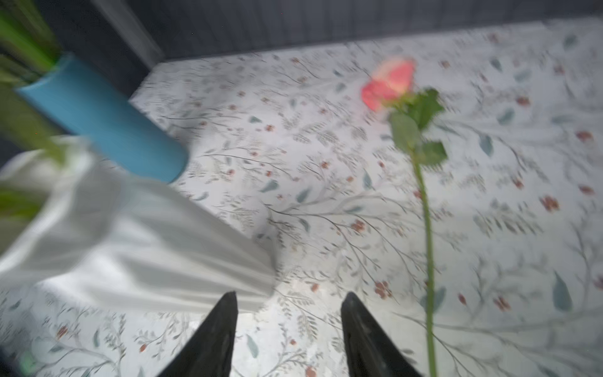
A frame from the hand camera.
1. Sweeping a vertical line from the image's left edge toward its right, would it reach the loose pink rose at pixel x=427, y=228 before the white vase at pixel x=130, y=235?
No.
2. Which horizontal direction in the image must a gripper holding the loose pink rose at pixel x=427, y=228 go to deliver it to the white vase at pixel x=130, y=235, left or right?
Left.
